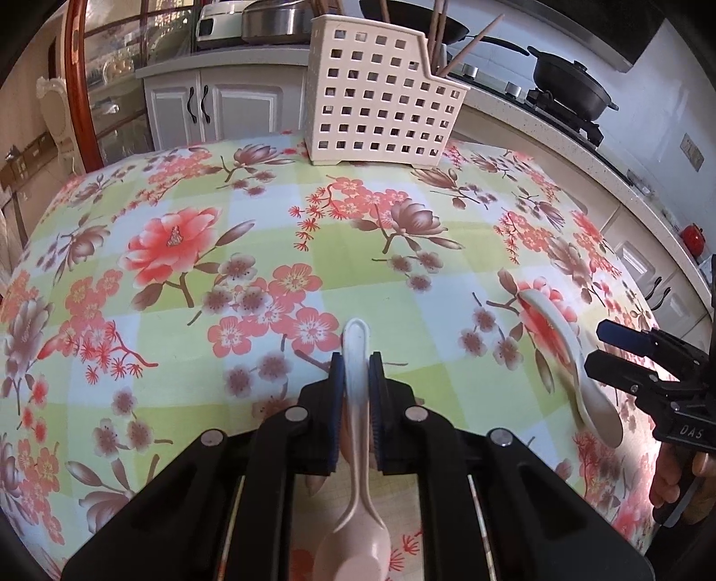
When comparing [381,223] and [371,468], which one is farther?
[381,223]

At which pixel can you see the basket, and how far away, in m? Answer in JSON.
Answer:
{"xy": [381, 98], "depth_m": 0.194}

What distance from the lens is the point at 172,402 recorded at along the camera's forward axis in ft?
0.342

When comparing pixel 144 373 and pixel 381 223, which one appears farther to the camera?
pixel 381 223

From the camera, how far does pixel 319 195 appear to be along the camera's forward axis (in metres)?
0.212

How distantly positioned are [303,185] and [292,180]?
0.012 metres

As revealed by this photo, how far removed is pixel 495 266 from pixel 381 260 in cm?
9.6

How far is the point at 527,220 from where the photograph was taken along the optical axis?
259 mm

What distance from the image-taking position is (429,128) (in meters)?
0.230

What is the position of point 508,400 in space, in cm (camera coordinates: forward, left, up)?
(13.3, -8.7, -6.1)

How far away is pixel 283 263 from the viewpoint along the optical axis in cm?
16.5

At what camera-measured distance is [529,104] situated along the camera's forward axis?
487mm

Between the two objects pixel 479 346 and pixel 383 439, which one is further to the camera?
pixel 479 346

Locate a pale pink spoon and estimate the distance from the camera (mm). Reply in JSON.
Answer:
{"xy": [356, 339], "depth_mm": 143}

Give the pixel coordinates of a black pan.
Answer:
(568,85)

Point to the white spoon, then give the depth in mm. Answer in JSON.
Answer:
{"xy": [577, 353], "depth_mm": 139}

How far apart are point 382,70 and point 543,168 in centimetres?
41.6

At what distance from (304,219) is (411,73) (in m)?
0.159

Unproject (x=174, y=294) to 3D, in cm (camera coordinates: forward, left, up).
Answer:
(13.9, 10.9, 0.0)

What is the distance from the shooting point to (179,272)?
14.8 centimetres

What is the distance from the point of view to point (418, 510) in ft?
0.310

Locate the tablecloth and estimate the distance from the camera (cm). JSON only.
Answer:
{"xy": [178, 313], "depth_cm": 13.3}
